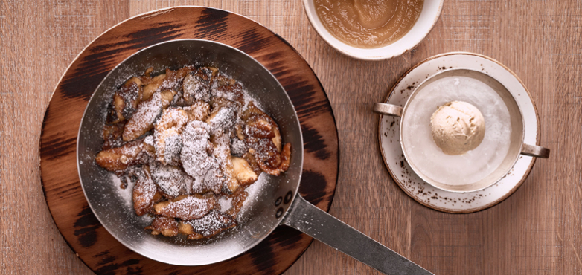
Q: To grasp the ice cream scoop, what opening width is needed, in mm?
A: ~55 millimeters
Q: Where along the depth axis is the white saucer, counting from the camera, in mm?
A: ~487 millimeters
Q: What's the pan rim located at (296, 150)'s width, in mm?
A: ~244 millimeters
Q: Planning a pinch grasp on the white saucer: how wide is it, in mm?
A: ~173 millimeters
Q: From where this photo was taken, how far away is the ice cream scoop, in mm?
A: ~452 millimeters
